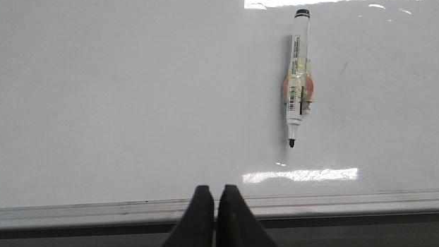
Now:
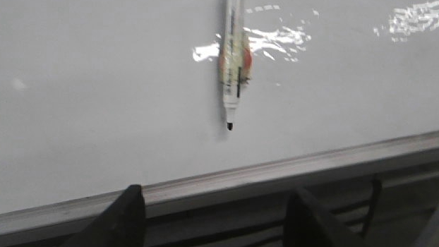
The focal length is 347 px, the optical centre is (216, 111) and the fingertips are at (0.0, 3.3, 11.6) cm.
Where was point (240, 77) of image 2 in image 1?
[302, 96]
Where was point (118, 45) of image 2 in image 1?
[194, 66]
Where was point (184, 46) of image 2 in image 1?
[251, 72]
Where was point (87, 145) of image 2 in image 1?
[154, 149]
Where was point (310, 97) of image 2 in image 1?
[372, 131]
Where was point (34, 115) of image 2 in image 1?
[113, 115]
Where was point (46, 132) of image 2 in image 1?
[121, 132]
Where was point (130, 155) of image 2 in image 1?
[192, 164]
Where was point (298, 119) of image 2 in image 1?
[360, 152]
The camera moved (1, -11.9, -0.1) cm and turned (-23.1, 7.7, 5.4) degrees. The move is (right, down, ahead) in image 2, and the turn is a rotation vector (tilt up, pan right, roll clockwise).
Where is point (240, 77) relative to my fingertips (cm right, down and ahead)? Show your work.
Match in image 1: (302, 96)
Lens distortion: small
Without the rotation = (302, 96) rotated by (23.1, -7.7, -5.4) degrees = (251, -60)
Shift in y = -60 - 77 = -137 px
Pixels from centre = -60 - 111 = -171 px
Depth = (focal length * move down - pixels from centre * move ahead) / shift = (347 * (-11.9) - (-171) * (-0.1)) / (-137) = (-4129.3 - 17.1) / (-137) = -4146.4 / (-137) = 30.3 cm
Right of the camera = (x - centre x) * depth / focal length = (240 - 216) * 30.3 / 347 = 2.1 cm
Down from the camera = (y - centre y) * depth / focal length = (77 - 111) * 30.3 / 347 = -3.0 cm
From the fingertips = (right, down, depth) - fingertips = (2.1, -3.0, 30.3) - (0.0, 3.3, 11.6) = (2.1, -6.3, 18.7) cm
Would closing now pinch that exact spot? no
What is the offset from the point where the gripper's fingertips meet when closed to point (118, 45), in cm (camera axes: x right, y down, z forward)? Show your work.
Match in image 1: (194, 66)
Lens distortion: small
Without the rotation = (194, 66) rotated by (23.1, -7.7, -5.4) degrees = (127, -91)
Shift in y = -91 - 45 = -136 px
Pixels from centre = -91 - 111 = -202 px
Depth = (focal length * move down - pixels from centre * move ahead) / shift = (347 * (-11.9) - (-202) * (-0.1)) / (-136) = (-4129.3 - 20.2) / (-136) = -4149.5 / (-136) = 30.5 cm
Right of the camera = (x - centre x) * depth / focal length = (118 - 216) * 30.5 / 347 = -8.6 cm
Down from the camera = (y - centre y) * depth / focal length = (45 - 111) * 30.5 / 347 = -5.8 cm
From the fingertips = (right, down, depth) - fingertips = (-8.6, -5.8, 30.5) - (0.0, 3.3, 11.6) = (-8.6, -9.1, 18.9) cm
Would closing now pinch that exact spot? no
